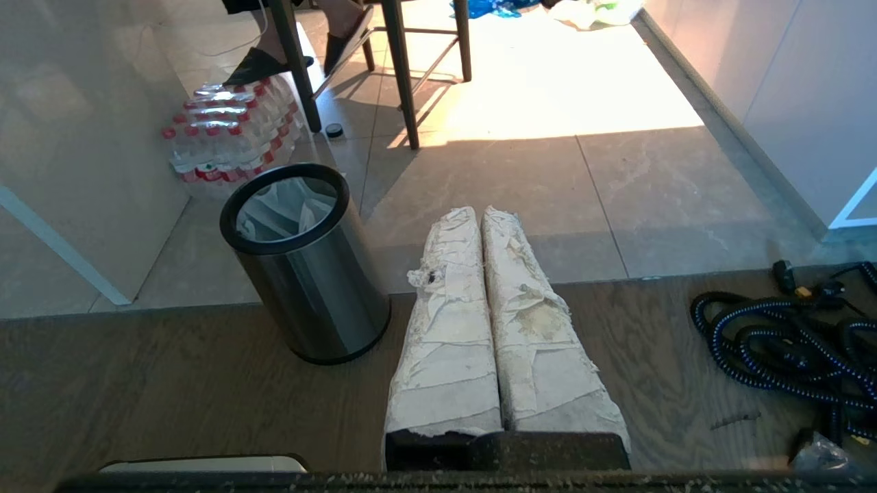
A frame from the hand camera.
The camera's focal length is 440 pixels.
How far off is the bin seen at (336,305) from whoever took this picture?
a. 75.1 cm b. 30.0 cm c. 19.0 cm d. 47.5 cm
a

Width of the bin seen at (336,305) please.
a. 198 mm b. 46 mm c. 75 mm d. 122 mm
a

